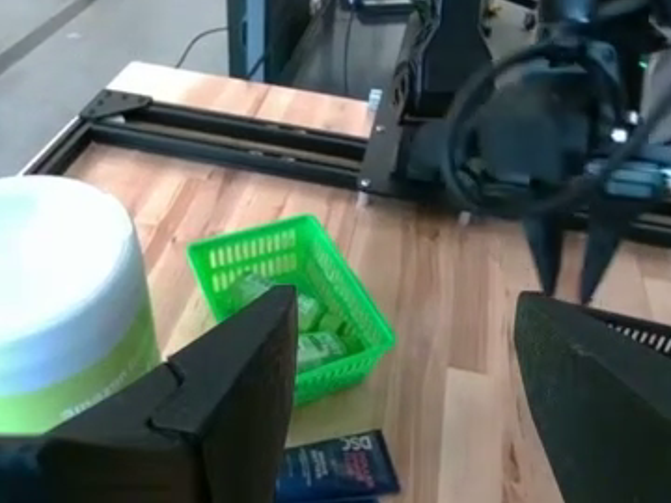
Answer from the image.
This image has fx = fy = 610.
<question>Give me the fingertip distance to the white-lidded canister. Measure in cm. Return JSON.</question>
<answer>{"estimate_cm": 19.8}</answer>
